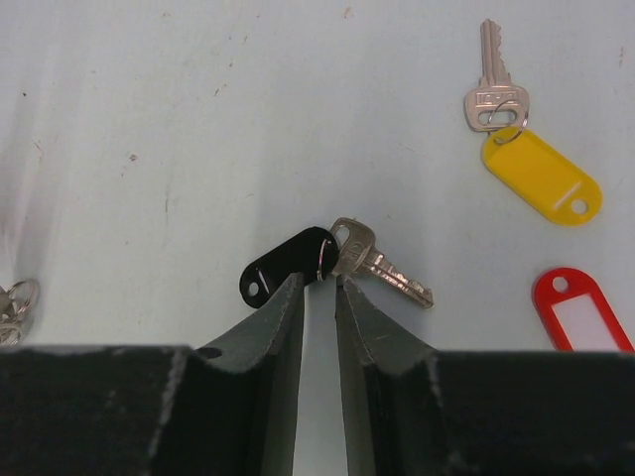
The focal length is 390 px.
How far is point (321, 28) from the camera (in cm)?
19.3
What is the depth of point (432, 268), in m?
0.157
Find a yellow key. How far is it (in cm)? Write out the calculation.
Pixel: (568, 197)
Edge pixels: (490, 135), (592, 216)
Span in the image = sqrt((592 - 490)^2 + (216 - 135)^2) = 130 px
Actual span: about 4.9 cm
Depth = focal length * actual span / span in the image = 390 * 4.9 / 130 = 14.7 cm
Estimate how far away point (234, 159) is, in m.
0.191
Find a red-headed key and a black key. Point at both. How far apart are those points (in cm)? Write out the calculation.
Red-headed key: pixel (578, 317), depth: about 13.6 cm
Black key: pixel (299, 253), depth: about 16.7 cm
Difference in the image plane: about 10.4 cm
Depth difference = 16.7 - 13.6 = 3.1 cm
Straight-line distance = sqrt(difference in the image plane^2 + depth difference^2) = sqrt(10.4^2 + 3.1^2) = 10.9 cm
